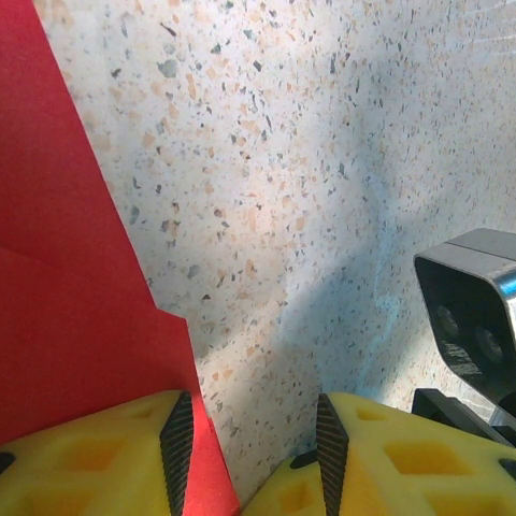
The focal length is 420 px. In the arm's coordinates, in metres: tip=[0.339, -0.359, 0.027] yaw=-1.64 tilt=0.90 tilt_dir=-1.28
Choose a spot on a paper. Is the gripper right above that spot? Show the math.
Paper: pixel (2, 270)
Spot straight below the gripper: (201, 386)
Offset right in the image ~ -0.043 m
Offset up in the image ~ 0.037 m
Image right, in the arm's axes = (cos(yaw), sin(yaw)) = (cos(-1.64), sin(-1.64)) = (-0.069, -0.998)
Image up, in the arm's axes = (-sin(yaw), cos(yaw)) = (0.998, -0.069)
Move = offset right * image right + offset up * image up = -0.043 * (-0.069, -0.998) + 0.037 * (0.998, -0.069) = (0.040, 0.040) m
New position = tip + move = (0.339, -0.359) + (0.040, 0.040) = (0.379, -0.319) m
Length of the move = sqrt(0.040**2 + 0.040**2) = 0.057 m
Lined up (within 0.02 m)? 0.057 >= 0.02, so no
